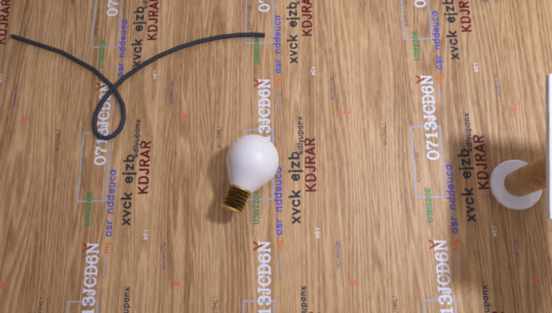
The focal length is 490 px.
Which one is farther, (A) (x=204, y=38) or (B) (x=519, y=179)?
(A) (x=204, y=38)

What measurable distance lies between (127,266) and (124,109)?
0.614ft

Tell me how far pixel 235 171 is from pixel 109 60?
0.771ft

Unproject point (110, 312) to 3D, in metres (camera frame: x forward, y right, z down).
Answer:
(0.543, -0.184, 0.173)

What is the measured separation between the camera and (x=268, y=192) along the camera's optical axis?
0.567 meters

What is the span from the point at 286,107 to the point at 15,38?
1.185 feet

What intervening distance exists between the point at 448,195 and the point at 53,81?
1.644 ft

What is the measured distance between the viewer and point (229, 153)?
0.533 metres

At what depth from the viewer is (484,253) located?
1.773 ft

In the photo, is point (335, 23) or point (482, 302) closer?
point (482, 302)

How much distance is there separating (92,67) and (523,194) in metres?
0.530

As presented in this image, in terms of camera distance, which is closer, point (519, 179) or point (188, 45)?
point (519, 179)

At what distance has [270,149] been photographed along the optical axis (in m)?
0.530

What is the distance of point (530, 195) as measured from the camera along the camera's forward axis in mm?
546

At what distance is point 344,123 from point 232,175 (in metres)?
0.153

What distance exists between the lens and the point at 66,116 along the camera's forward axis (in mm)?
601

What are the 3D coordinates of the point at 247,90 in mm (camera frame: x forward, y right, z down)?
(599, -36, -81)

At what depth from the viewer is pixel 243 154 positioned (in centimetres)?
52.0

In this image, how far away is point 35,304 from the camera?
1.800 ft

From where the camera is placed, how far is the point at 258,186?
21.07 inches

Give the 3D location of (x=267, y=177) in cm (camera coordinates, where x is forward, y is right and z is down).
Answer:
(53.1, -0.9, 2.2)
